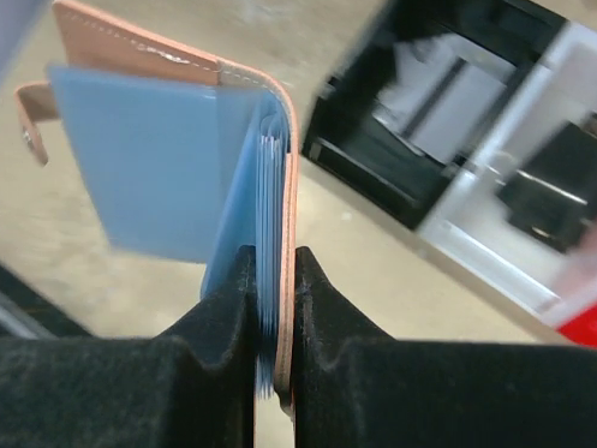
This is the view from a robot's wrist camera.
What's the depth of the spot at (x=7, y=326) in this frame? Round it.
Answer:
0.47 m.
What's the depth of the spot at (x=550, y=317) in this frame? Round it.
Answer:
0.35 m.
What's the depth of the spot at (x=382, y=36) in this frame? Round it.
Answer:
0.37 m.
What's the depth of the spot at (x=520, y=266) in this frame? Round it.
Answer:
0.39 m.
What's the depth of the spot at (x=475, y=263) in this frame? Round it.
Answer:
0.37 m.
